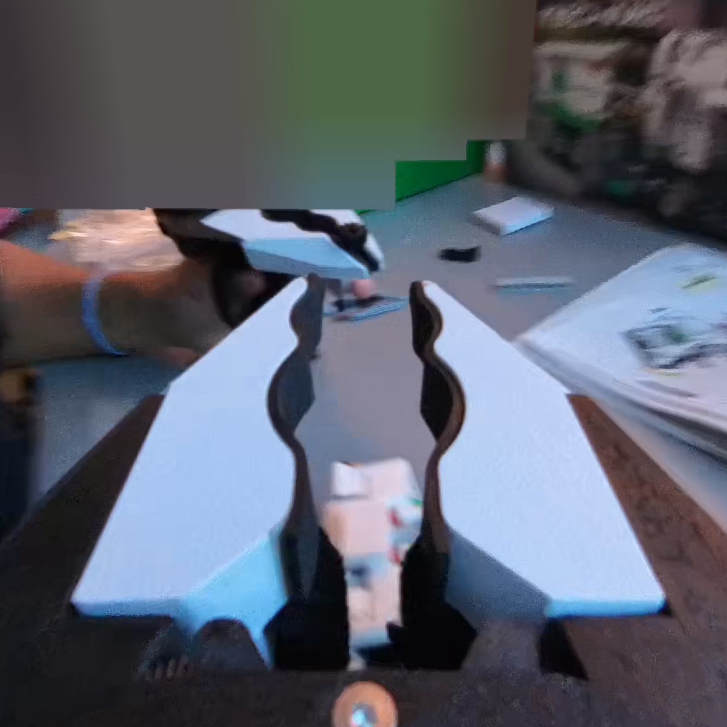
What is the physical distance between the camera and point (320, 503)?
0.295 metres

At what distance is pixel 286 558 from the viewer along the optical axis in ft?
0.236

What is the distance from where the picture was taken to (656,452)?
28.0cm

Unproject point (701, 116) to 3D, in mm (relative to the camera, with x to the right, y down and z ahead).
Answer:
(247, -181, 386)

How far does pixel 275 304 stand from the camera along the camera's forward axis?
12.1cm

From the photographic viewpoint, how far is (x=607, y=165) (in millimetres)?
475

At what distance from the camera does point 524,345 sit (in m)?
0.368

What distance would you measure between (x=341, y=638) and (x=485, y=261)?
35.2 centimetres

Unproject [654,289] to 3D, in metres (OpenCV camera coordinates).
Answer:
(0.211, -0.054, 0.387)

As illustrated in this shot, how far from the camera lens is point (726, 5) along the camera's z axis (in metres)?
0.341

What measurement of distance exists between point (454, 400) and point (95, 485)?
5.7cm

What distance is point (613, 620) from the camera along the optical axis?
0.203 feet

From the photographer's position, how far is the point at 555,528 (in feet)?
0.235

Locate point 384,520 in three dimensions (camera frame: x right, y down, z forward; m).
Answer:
(0.008, 0.056, 0.198)
